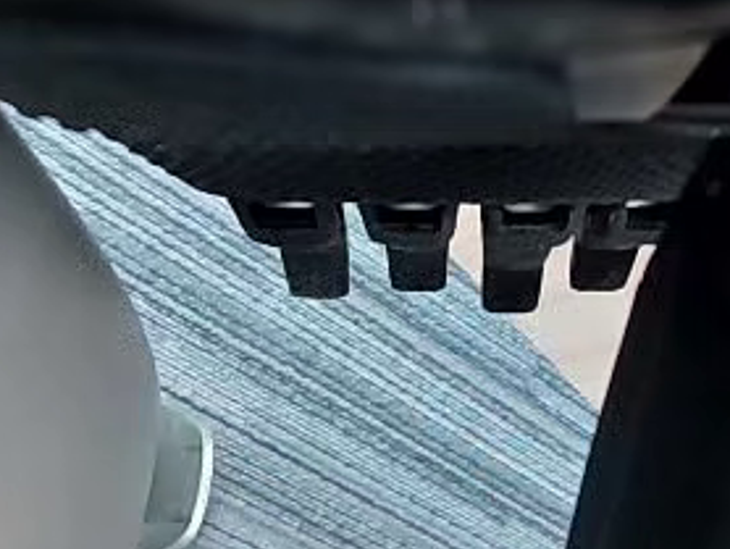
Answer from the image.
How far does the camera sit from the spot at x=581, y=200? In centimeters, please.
8.2
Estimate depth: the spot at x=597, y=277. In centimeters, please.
13.2
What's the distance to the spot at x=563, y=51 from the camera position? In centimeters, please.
5.1
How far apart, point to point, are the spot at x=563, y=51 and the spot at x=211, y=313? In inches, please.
18.9
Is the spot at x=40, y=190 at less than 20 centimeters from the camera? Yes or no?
yes
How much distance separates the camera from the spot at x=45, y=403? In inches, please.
4.1
